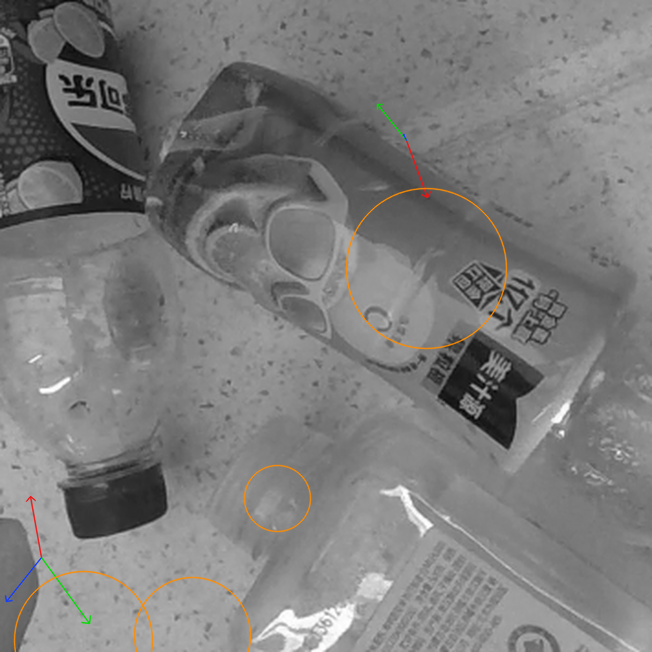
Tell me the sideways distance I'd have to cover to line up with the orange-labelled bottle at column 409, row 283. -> 0.7 cm right
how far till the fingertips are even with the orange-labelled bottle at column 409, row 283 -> 8.9 cm
